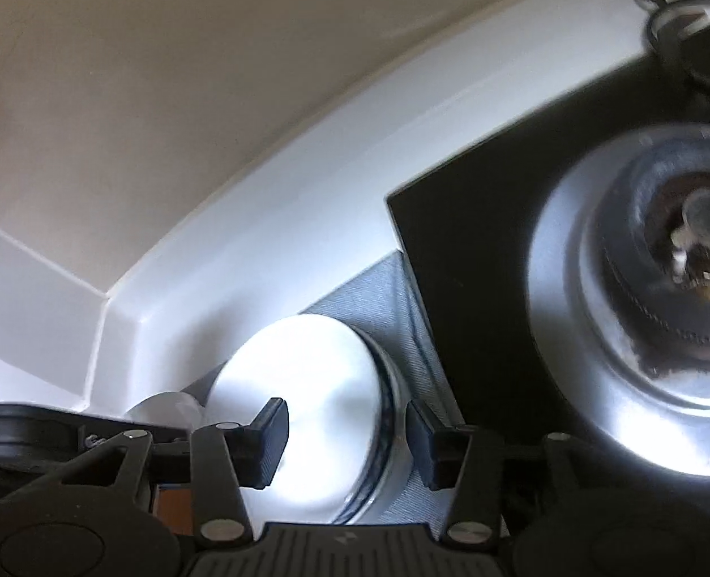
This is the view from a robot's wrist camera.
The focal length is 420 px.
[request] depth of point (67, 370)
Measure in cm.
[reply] 37.9 cm
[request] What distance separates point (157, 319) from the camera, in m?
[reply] 0.456 m
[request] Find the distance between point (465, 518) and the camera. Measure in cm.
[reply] 5.9 cm
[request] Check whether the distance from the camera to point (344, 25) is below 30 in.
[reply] yes
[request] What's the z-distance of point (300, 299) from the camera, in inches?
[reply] 12.4 in
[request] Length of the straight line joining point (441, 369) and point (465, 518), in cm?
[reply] 16.0 cm
